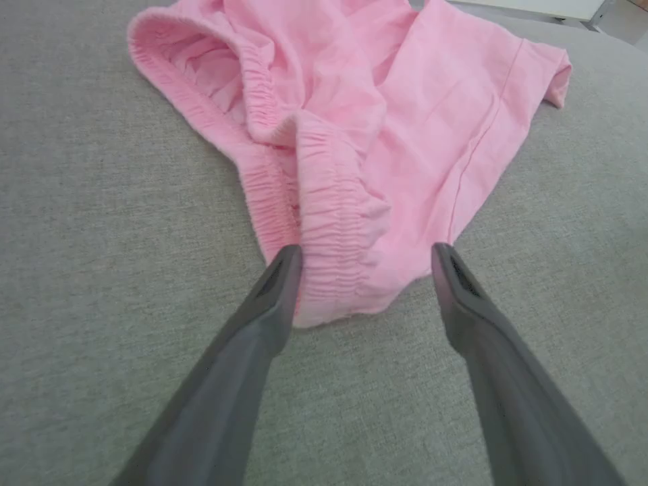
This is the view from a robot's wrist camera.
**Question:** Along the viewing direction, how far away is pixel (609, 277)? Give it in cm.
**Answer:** The depth is 18.4 cm.

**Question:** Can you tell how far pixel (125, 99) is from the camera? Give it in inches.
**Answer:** Close to 6.9 in.

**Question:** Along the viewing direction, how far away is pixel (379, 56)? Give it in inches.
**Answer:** That's 8.6 in.

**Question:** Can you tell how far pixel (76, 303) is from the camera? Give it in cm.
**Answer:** The depth is 12.7 cm.

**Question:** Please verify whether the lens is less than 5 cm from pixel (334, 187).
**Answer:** Nope

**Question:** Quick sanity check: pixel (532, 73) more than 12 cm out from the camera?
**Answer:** Yep

